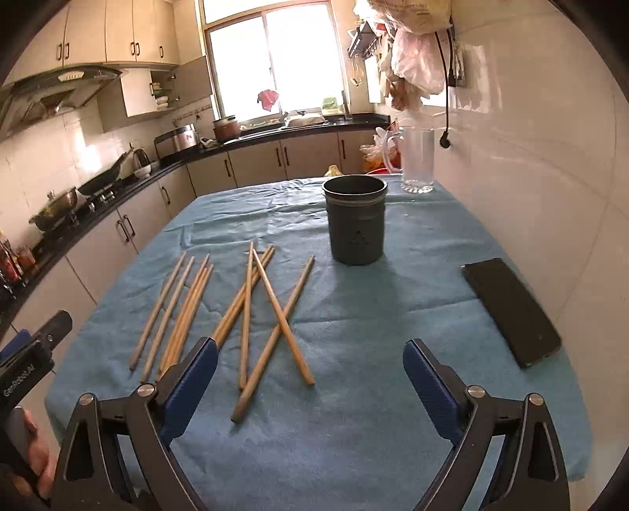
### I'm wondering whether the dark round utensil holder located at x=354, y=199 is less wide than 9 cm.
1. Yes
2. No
1

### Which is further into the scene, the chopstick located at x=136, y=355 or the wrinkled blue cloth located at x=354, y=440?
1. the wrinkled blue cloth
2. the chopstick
2

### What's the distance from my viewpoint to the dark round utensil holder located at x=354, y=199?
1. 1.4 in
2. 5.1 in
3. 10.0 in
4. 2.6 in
3

